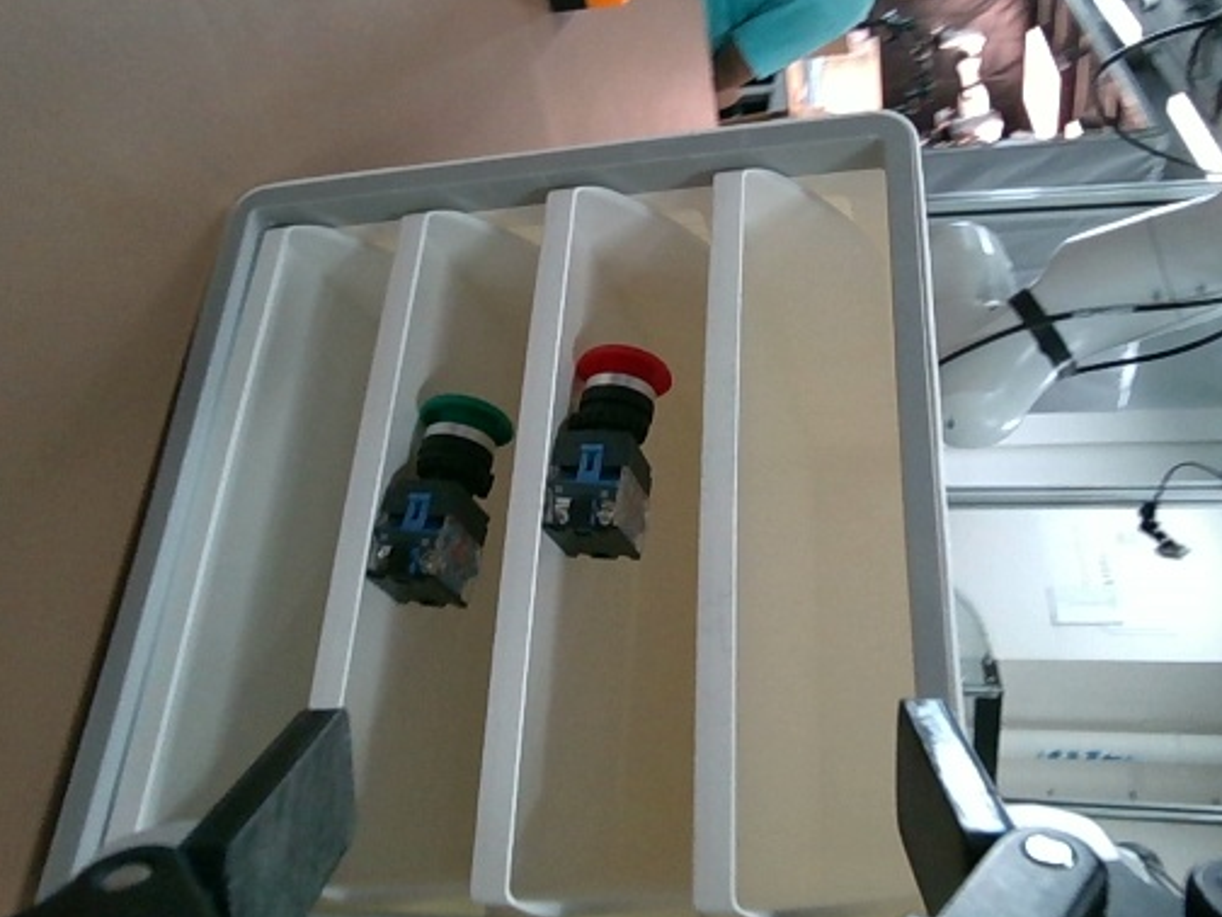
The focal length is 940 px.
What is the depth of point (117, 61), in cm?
34.4
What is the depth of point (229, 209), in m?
0.40
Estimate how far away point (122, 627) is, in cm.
32.9
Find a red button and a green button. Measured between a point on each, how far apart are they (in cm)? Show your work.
Red button: at (600, 447), depth: about 33.8 cm
Green button: at (435, 503), depth: about 34.3 cm
Difference in the image plane: about 6.4 cm
Depth difference = 34.3 - 33.8 = 0.5 cm
Distance = sqrt(difference in the image plane^2 + depth difference^2) = sqrt(6.4^2 + 0.5^2) = 6.4 cm
